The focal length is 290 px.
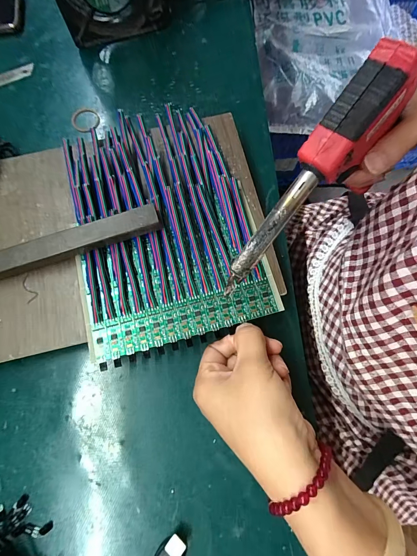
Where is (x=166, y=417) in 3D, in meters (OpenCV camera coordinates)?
(-0.037, 0.122, 0.251)

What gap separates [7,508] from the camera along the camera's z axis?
235mm

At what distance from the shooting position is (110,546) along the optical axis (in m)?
0.227

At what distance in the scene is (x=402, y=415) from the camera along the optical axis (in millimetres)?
231

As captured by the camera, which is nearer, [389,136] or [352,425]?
[389,136]

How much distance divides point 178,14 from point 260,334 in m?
0.429

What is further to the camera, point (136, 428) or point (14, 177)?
point (14, 177)

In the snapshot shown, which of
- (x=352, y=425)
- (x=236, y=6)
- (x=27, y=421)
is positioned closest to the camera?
(x=27, y=421)

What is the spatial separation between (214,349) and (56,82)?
378 mm

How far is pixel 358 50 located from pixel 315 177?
33.40 inches

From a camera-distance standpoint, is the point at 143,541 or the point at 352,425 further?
the point at 352,425

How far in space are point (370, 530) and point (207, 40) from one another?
0.504 m

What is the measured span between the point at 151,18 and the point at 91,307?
377mm

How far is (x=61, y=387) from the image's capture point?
0.261m

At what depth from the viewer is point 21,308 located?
24.9 centimetres

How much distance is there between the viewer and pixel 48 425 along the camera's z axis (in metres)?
0.252

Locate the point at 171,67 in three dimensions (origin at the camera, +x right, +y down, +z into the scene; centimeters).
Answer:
(-4.6, -26.1, 35.6)

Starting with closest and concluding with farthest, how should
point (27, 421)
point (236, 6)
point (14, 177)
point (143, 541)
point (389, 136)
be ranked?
point (389, 136)
point (143, 541)
point (27, 421)
point (14, 177)
point (236, 6)

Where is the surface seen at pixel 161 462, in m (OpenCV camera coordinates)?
(-0.039, 0.156, 0.241)

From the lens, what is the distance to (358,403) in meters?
0.296

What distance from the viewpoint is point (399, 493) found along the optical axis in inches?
13.10

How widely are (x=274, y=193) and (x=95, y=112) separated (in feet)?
0.772

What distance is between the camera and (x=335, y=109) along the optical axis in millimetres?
176
